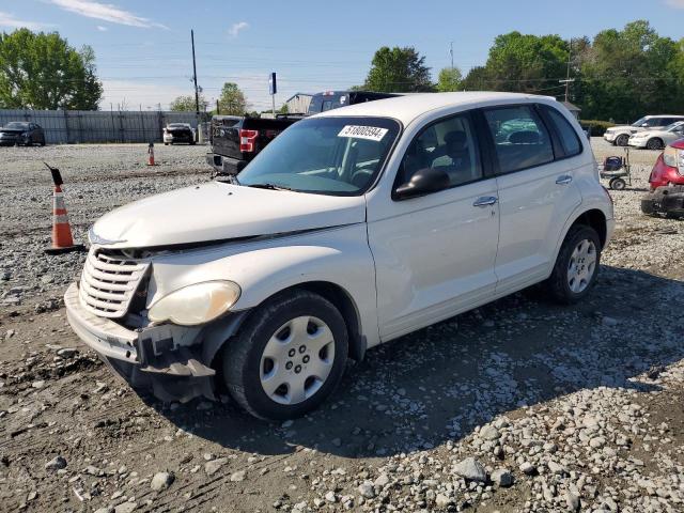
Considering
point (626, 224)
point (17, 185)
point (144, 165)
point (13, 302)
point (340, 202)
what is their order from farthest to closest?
1. point (144, 165)
2. point (17, 185)
3. point (626, 224)
4. point (13, 302)
5. point (340, 202)

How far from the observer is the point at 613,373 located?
4078mm

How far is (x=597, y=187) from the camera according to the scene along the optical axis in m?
5.37

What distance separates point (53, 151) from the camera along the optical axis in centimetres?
2938

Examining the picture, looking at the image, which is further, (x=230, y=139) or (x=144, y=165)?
(x=144, y=165)

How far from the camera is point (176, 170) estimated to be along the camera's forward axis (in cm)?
1800

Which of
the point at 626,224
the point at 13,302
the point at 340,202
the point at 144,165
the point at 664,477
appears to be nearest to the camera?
the point at 664,477

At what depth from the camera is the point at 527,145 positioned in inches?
190

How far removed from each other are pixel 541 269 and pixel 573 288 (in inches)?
22.4

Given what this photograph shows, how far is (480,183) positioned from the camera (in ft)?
14.2

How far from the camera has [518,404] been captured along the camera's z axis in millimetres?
3662

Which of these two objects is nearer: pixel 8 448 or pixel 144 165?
pixel 8 448

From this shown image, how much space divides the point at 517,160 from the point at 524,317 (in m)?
1.38

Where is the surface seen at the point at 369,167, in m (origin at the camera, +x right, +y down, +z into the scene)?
(0.18, -0.60, 3.90)

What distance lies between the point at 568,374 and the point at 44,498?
329 centimetres

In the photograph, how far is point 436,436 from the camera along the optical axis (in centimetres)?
331

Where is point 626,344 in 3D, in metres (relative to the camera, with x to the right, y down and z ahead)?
(2.24, 0.69, 4.56)

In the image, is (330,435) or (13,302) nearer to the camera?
(330,435)

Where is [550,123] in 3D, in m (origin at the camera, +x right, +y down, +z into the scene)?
(1.84, -1.17, 5.12)

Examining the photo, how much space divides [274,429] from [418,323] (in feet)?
4.04

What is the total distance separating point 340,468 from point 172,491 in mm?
853

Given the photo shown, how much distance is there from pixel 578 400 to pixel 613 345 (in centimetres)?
106

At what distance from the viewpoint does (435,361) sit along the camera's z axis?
4.23m
